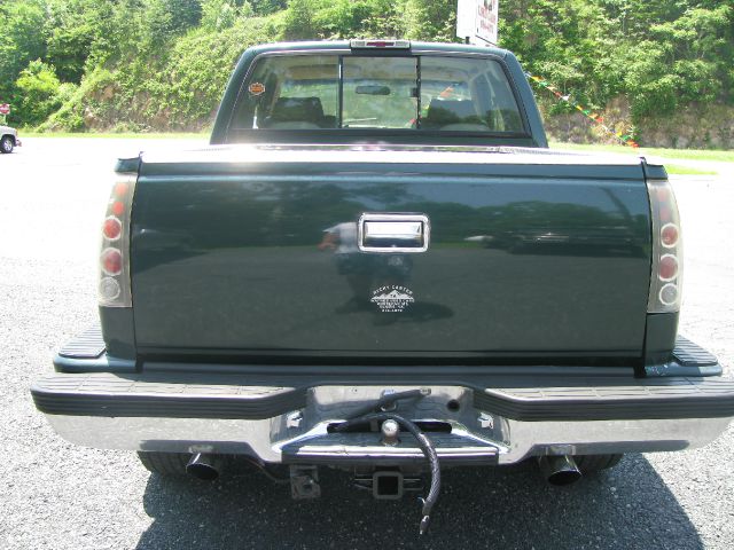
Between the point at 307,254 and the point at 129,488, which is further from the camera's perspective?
the point at 129,488

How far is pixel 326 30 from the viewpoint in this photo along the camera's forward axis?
147 feet

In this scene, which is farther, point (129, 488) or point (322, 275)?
point (129, 488)

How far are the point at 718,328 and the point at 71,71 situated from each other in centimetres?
5998

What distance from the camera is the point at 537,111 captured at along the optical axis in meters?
4.09

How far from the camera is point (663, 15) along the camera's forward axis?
37.0m

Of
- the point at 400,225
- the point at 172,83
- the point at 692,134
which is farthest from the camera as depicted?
the point at 172,83

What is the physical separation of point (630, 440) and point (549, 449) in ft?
0.92

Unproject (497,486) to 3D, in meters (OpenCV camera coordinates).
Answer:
(0.62, 1.01, 3.15)

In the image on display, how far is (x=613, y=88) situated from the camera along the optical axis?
35.8 meters

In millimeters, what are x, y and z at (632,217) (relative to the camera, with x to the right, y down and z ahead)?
(934, -204, 2312)

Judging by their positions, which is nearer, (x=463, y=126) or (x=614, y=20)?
(x=463, y=126)

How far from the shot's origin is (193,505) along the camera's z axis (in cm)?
296

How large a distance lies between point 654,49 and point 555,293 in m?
37.9

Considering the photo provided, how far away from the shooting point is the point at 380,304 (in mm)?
2326

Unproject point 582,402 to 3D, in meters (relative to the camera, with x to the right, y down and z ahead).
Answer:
(0.73, 0.43, 2.22)

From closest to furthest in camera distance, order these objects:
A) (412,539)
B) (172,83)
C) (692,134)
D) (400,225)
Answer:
(400,225)
(412,539)
(692,134)
(172,83)

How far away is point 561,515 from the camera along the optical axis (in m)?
2.90

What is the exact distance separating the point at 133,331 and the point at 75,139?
3905 cm

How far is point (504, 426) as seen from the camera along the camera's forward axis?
7.46 feet

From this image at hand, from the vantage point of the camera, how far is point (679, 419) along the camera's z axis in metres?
2.26

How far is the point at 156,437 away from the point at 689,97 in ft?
128

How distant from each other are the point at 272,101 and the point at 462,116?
4.12ft
